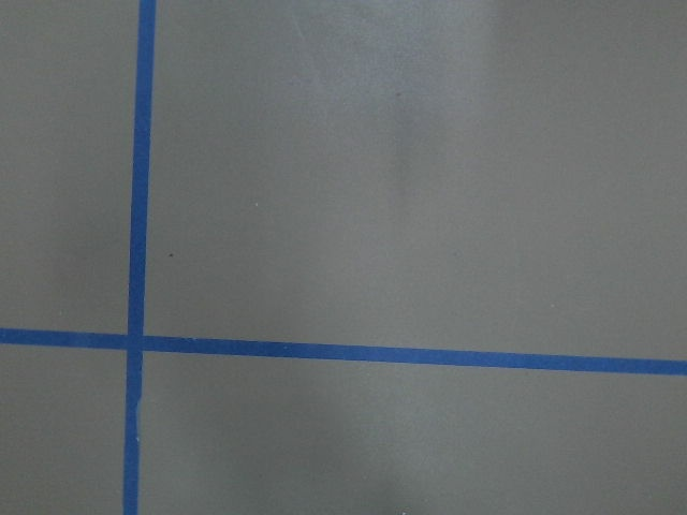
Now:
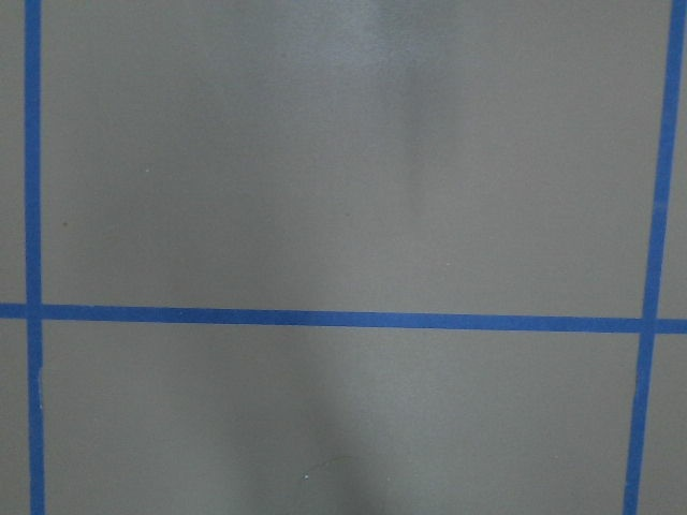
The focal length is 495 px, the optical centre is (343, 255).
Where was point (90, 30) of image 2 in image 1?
[206, 61]
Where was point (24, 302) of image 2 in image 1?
[125, 332]
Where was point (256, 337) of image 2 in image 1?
[359, 373]
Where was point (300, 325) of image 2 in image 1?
[403, 362]
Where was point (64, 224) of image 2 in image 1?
[171, 255]
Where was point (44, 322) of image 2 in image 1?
[145, 354]
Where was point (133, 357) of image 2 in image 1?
[234, 391]
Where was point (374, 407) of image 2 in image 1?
[473, 445]
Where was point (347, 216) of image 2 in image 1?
[455, 253]
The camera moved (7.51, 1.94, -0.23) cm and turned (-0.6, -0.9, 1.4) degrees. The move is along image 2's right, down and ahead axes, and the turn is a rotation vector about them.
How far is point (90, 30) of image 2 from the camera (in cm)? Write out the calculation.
In image 1: (206, 61)
Lens distortion: small
With the camera's turn undone = (206, 61) rotated by (0.6, 0.9, -1.4) degrees = (209, 59)
Parallax in x = 209 - 90 = 119 px
Pixels from centre = 209 - 343 = -134 px
Depth = (focal length * move right - pixels from centre * move ahead) / parallax = (495 * 7.51 - (-134) * (-0.23)) / 119 = (3717.45 - 30.82) / 119 = 3686.63 / 119 = 31.0 cm
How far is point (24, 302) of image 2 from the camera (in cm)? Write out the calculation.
In image 1: (125, 332)
Lens distortion: small
With the camera's turn undone = (125, 332) rotated by (0.6, 0.9, -1.4) degrees = (136, 331)
Parallax in x = 136 - 24 = 112 px
Pixels from centre = 136 - 343 = -207 px
Depth = (focal length * move right - pixels from centre * move ahead) / parallax = (495 * 7.51 - (-207) * (-0.23)) / 112 = (3717.45 - 47.61) / 112 = 3669.84 / 112 = 32.8 cm
